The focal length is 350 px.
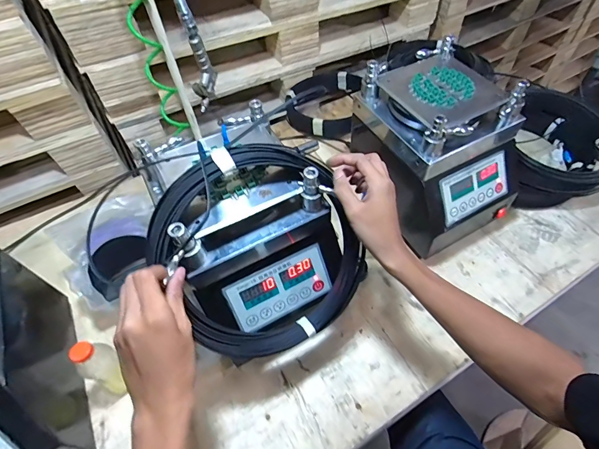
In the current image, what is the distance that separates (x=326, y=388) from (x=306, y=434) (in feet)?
0.234

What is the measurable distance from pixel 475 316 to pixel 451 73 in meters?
0.429

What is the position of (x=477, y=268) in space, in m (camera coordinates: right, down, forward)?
(0.365, 0.091, 0.682)

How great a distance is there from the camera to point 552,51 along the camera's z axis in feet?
5.492

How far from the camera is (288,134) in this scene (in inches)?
37.67

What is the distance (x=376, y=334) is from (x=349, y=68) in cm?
88.1

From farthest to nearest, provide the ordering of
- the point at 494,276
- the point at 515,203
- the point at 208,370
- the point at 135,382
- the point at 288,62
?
the point at 288,62 > the point at 515,203 > the point at 494,276 > the point at 208,370 > the point at 135,382

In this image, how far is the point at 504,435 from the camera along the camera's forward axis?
1188 millimetres

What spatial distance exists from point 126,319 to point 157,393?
3.05 inches

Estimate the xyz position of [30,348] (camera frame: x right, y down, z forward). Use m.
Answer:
(-0.459, 0.214, 0.645)

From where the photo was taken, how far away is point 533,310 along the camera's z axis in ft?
2.031

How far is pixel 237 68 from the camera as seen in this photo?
984 millimetres

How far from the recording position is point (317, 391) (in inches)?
22.55

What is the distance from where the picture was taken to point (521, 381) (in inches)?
14.75

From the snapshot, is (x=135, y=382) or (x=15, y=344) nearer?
(x=135, y=382)

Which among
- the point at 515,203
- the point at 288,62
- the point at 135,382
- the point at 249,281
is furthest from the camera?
the point at 288,62

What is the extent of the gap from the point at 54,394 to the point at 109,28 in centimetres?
68.8

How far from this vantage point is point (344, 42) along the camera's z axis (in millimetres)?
1061

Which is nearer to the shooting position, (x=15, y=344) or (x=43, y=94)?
(x=15, y=344)

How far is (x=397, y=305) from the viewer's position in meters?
0.643

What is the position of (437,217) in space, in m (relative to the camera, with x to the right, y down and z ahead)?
(0.249, -0.011, 0.604)

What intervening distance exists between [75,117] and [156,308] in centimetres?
73.3

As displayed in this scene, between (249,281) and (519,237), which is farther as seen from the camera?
(519,237)
